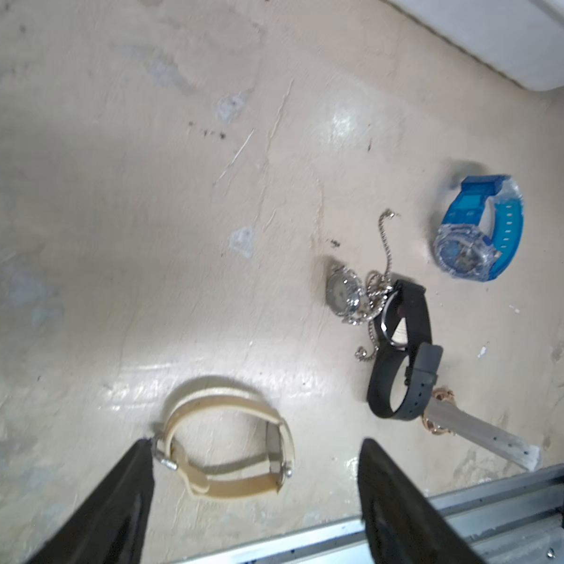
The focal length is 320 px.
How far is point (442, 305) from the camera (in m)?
0.242
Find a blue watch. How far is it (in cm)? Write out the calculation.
Location: (474, 255)
Endpoints: (460, 277), (507, 175)
Span in pixels = sqrt((507 - 460)^2 + (277 - 175)^2) = 112 px
True span: about 7.6 cm
Depth = focal length * true span / span in pixels = 320 * 7.6 / 112 = 21.7 cm
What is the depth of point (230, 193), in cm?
17.9
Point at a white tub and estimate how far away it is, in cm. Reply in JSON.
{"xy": [552, 43], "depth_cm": 19.0}
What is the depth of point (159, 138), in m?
0.164
